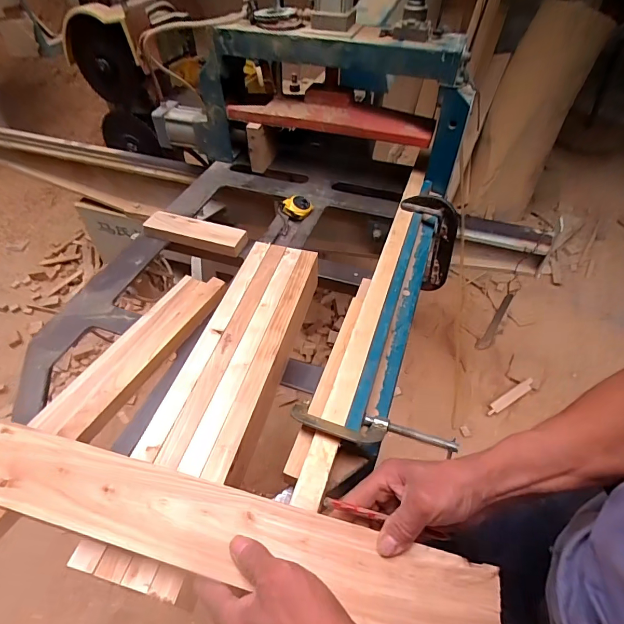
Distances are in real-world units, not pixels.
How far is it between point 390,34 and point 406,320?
1.662 feet

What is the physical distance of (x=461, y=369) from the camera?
1.500 metres

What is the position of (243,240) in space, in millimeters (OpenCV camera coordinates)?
(-139, -146, 819)

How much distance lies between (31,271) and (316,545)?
212.0 cm

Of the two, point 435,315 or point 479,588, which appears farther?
point 435,315

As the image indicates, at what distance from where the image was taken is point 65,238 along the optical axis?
2084 millimetres

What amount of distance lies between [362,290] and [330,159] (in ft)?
1.630

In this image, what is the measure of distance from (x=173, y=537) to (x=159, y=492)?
0.046 meters

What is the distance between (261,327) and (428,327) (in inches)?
46.14

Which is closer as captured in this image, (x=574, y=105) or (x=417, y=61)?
(x=417, y=61)

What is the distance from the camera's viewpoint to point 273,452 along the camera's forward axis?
1.340m

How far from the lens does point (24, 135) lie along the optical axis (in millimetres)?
1306

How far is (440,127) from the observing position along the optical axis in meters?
0.795

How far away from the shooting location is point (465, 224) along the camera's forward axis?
3.415 feet

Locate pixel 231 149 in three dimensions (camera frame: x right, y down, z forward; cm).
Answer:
(-20.9, -42.1, 104.9)

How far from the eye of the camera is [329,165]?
42.54 inches

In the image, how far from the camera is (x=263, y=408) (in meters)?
1.366

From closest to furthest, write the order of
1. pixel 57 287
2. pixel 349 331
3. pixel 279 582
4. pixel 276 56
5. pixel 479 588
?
pixel 279 582
pixel 479 588
pixel 349 331
pixel 276 56
pixel 57 287

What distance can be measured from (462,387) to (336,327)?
1.730 feet

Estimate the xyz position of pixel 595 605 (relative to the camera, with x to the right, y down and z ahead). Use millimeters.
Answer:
(219, 227, 306)

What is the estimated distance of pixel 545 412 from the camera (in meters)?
1.384

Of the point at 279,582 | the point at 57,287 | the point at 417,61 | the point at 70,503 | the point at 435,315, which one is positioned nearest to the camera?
the point at 279,582

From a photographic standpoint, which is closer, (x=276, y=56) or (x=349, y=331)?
(x=349, y=331)
